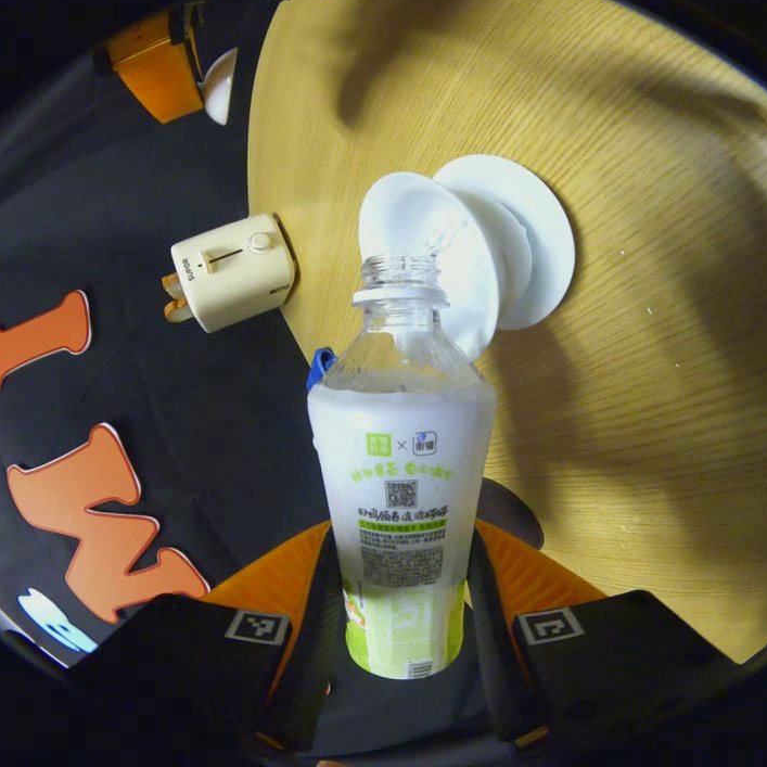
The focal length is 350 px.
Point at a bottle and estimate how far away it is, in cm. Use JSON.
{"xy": [400, 405], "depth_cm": 8.5}
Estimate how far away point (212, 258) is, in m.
0.42
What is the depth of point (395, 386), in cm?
8.9
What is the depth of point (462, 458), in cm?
9.3
